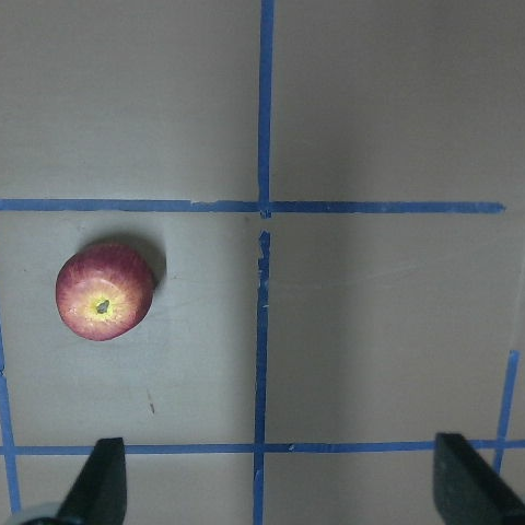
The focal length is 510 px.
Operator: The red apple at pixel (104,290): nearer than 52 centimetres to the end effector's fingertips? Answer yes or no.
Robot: Yes.
